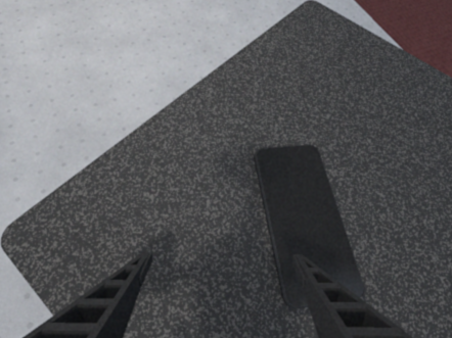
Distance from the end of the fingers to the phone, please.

4.1 inches.

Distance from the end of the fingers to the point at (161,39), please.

11.8 inches.

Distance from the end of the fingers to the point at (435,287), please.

8.3 inches.

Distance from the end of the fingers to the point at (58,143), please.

8.2 inches.

